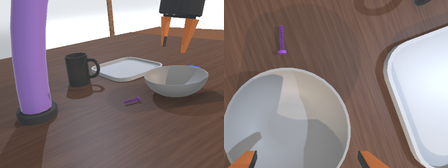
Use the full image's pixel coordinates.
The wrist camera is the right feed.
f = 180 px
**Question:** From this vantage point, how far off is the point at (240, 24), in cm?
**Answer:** Somewhere near 22.9 cm.

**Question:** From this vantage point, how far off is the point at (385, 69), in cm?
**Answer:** Somewhere near 26.5 cm.

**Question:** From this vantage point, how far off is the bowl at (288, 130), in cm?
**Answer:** Somewhere near 23.9 cm.

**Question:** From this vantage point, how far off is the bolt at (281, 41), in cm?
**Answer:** Somewhere near 23.3 cm.

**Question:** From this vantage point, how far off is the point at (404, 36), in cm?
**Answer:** Somewhere near 28.0 cm.

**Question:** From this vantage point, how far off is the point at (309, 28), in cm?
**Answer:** Somewhere near 25.0 cm.

